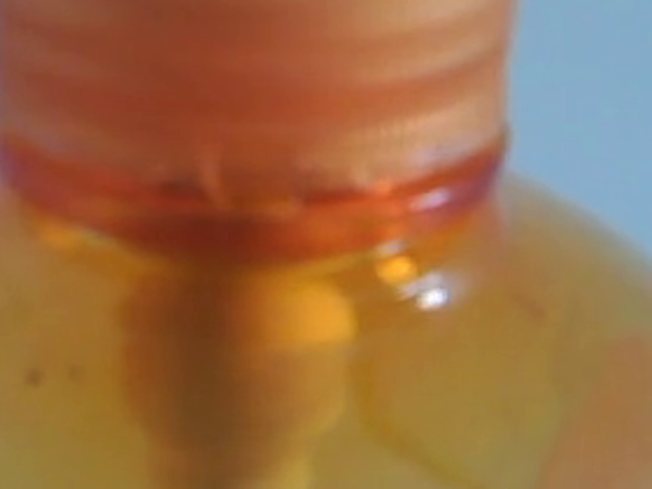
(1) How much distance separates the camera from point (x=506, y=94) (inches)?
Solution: 17 in, roughly.
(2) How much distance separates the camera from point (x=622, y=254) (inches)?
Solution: 18 in, roughly.
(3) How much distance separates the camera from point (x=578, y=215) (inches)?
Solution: 18 in, roughly.
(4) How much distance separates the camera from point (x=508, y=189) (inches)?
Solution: 18 in, roughly.
